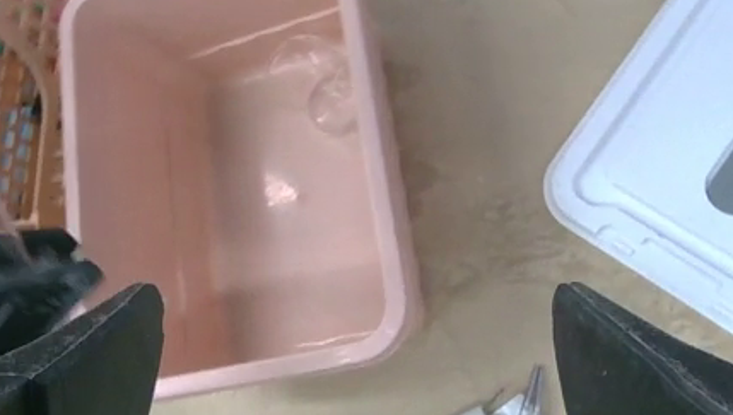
(1) I want to know how far pixel (636, 362) is from pixel (465, 248). I need it in m. A rough figure will do. Answer in JSON.
Solution: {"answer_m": 0.43}
(2) Is pixel (636, 362) less than 0.055 m away from where the picture was taken? Answer in JSON.
Solution: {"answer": false}
(3) Let me know the depth of pixel (202, 212). I need it in m. A rough figure will do. Answer in JSON.
Solution: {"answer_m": 0.61}
(4) depth of pixel (600, 200)
I need it in m. A rough figure will do. Answer in JSON.
Solution: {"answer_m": 0.50}
(5) What depth does the camera see pixel (465, 248) at? I need it in m. A rough figure will do. Answer in JSON.
Solution: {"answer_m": 0.53}
(6) Depth reading at pixel (296, 147)? I need it in m. A rough figure will do. Answer in JSON.
Solution: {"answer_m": 0.59}
(7) I need to know: is pixel (146, 180) over 1.2 m from the camera? Answer in JSON.
Solution: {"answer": false}
(8) How far into the scene is pixel (267, 301), counting from the camera? I need it in m. A rough figure will do. Answer in JSON.
Solution: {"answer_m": 0.57}
